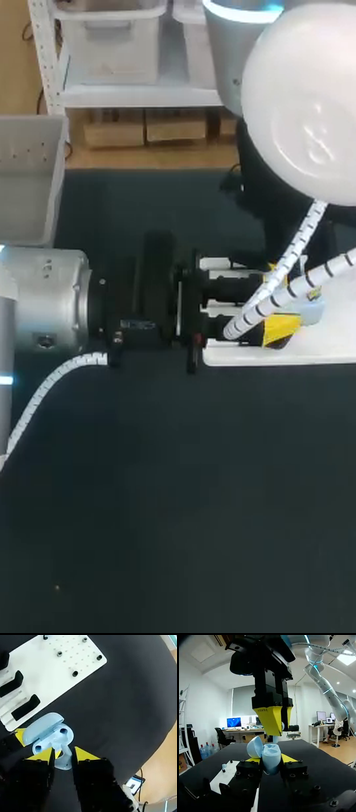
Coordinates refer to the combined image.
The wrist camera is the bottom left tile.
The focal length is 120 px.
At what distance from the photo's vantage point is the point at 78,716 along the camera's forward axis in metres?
0.282

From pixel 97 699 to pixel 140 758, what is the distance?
242mm

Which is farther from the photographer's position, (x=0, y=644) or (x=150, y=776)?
(x=150, y=776)

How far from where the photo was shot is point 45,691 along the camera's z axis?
0.810 feet

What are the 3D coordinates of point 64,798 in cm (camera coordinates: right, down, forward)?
(-5.8, 21.6, 29.7)

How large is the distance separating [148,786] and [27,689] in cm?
176.8

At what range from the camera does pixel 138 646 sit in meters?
0.329

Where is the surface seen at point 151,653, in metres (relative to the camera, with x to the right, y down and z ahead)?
(0.240, -0.235, 0.351)

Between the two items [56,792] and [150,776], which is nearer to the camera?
[56,792]

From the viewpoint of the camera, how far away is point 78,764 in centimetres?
8.7

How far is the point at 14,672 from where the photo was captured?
0.713 feet

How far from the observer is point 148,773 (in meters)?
1.310

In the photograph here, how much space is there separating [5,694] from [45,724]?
0.165 metres

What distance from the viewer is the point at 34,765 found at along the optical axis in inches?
3.12

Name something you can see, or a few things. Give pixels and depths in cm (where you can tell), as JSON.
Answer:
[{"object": "open case", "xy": [50, 733], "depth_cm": 12.5}, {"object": "small light blue earbud", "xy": [62, 759]}]

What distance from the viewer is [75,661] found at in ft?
0.856

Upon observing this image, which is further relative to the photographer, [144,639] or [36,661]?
[144,639]

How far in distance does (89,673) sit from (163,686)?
300 mm
